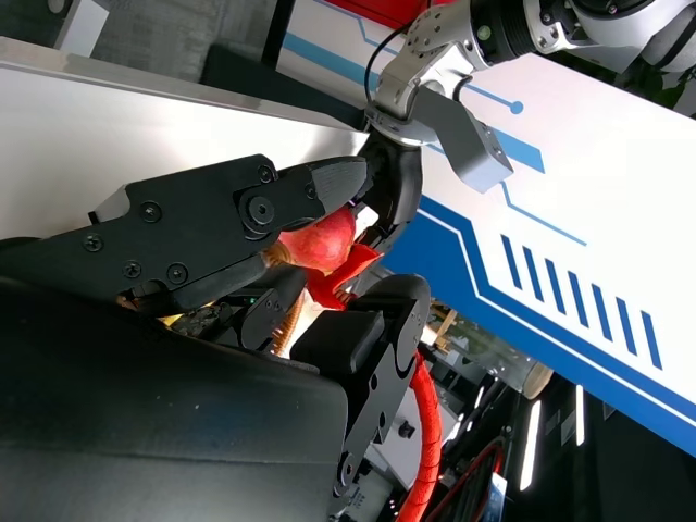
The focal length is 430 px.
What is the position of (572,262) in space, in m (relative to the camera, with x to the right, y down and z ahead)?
(0.596, -0.004, 1.147)

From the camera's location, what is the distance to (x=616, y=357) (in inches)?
45.89

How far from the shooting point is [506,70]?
1085 mm

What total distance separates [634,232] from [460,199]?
444 mm

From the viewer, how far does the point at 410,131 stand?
0.373 m

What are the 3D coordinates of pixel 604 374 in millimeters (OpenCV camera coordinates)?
(714, 312, 1198)

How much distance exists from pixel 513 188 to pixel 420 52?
35.36 inches

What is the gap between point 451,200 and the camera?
1.256m

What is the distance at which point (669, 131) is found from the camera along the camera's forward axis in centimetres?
97.1

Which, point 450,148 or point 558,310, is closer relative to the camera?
point 450,148

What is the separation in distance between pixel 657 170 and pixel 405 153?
909mm

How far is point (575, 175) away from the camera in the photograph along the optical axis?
42.74 inches

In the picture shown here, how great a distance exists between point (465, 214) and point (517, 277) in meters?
0.232

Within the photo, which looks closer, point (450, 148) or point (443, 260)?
point (450, 148)

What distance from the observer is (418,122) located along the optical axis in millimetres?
357

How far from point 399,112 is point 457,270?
39.09 inches

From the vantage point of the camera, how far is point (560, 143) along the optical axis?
108.1 cm

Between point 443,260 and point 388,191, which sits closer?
point 388,191

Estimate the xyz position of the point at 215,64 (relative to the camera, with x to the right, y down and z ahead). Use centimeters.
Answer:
(-39.0, -57.6, 122.9)

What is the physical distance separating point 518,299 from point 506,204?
27.8cm

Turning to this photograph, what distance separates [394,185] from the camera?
0.416 metres
